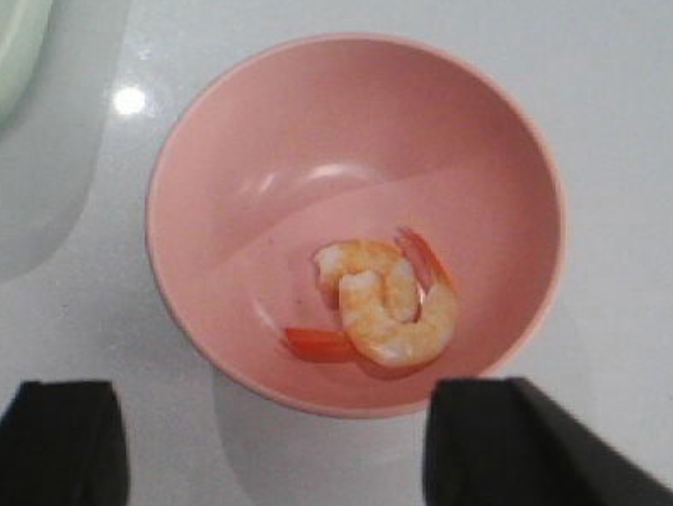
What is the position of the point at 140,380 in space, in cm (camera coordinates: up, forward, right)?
(-4.8, 31.1, -7.3)

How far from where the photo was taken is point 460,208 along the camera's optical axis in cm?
31.2

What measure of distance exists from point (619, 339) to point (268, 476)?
13.8 cm

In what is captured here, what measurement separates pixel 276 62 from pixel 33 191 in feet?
0.391

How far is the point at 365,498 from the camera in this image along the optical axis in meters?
0.299

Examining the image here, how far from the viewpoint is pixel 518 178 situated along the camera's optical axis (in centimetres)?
29.2

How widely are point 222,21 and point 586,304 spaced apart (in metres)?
0.193

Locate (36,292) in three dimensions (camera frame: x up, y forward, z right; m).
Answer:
(-0.016, 0.321, -0.117)

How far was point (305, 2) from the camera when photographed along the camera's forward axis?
1.228ft

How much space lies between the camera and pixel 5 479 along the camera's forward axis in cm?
8.8

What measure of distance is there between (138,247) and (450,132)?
0.423 ft

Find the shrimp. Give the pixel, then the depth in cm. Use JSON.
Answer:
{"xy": [391, 305], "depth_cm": 30.4}

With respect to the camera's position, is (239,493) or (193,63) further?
(193,63)

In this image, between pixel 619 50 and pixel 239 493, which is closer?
pixel 239 493

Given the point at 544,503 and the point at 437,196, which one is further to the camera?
the point at 437,196

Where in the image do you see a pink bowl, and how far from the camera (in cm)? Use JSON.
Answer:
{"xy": [227, 167], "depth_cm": 30.4}

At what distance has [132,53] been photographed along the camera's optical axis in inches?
14.19

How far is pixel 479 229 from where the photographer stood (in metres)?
0.306

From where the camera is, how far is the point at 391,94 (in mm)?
308
